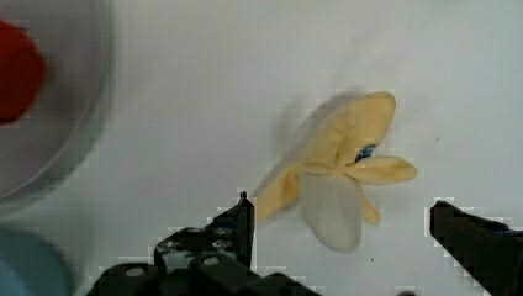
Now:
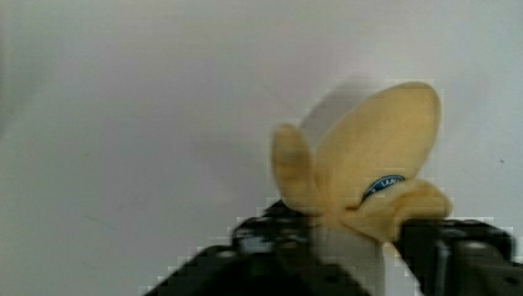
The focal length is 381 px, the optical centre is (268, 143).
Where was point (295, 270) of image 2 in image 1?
on the gripper
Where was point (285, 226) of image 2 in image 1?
on the gripper
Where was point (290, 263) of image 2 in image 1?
on the gripper
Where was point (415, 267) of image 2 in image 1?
on the gripper
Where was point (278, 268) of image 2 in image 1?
on the gripper
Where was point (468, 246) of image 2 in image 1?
on the gripper
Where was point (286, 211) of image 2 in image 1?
on the gripper
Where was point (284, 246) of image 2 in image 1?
on the gripper
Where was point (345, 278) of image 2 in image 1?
on the gripper
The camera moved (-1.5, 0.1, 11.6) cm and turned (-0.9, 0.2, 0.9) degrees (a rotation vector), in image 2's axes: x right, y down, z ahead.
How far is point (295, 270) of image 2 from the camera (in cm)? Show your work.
In image 1: it moves with the camera, so can't triangulate
Estimated depth ≈ 9.1 cm
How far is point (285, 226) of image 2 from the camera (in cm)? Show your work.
In image 1: it moves with the camera, so can't triangulate
Estimated depth ≈ 13.1 cm
